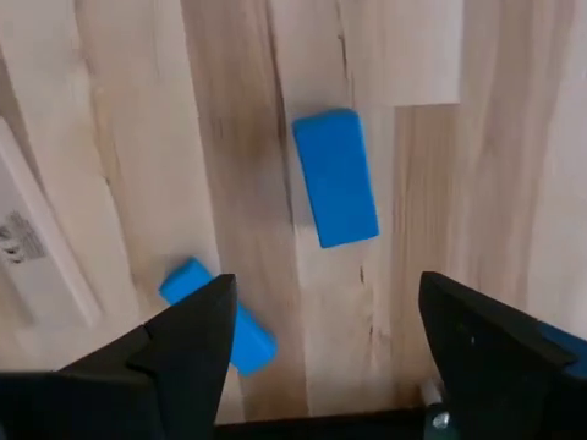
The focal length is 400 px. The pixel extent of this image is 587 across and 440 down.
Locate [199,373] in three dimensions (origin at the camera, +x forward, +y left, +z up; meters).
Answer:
(0.077, 0.018, -0.030)

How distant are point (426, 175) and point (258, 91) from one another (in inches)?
3.89

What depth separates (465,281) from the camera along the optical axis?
237 mm

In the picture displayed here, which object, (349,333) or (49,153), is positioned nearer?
(49,153)

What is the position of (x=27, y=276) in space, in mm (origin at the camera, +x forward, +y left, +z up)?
(222, 150, -32)

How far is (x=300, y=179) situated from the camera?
0.698ft

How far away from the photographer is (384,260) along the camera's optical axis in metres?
0.231

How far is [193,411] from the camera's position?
0.075m

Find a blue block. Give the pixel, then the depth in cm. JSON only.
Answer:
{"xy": [333, 180], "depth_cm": 18.4}

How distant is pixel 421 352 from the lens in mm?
254

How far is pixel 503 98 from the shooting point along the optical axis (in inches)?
7.92

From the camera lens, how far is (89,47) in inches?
7.39

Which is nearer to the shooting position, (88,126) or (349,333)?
(88,126)

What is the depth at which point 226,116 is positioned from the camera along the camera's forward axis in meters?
0.200

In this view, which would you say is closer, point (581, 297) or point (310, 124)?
point (310, 124)

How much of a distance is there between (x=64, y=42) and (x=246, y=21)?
87 millimetres

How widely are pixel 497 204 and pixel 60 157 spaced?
236mm
